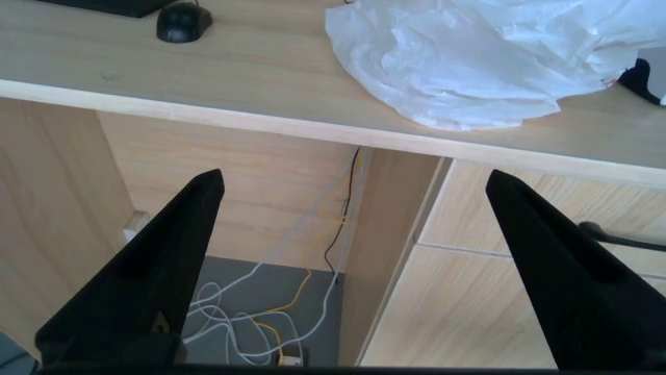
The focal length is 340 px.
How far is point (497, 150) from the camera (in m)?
0.281
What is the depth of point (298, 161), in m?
0.913
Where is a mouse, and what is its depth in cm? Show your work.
Location: (183, 20)
Edges: (157, 23), (211, 23)
Size in pixels = 211 - 157 = 54 px
True size ~ 6.5 cm
Depth = focal length * true size / size in pixels = 340 * 6.5 / 54 = 40.9 cm
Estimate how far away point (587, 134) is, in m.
0.325
